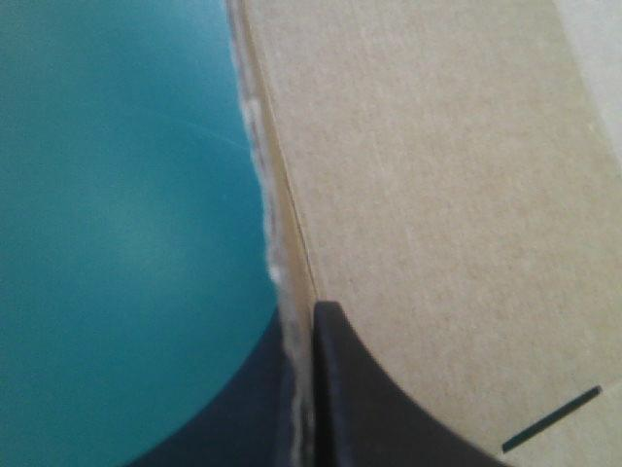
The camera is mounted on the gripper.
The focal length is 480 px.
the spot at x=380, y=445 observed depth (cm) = 6.2
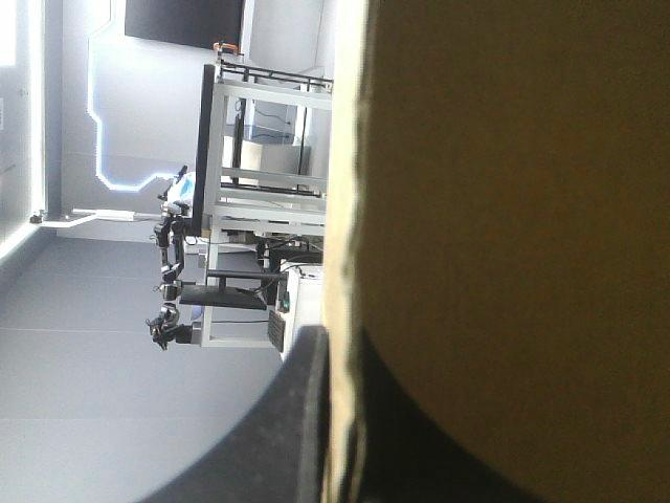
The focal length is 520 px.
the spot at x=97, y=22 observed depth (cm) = 473.2
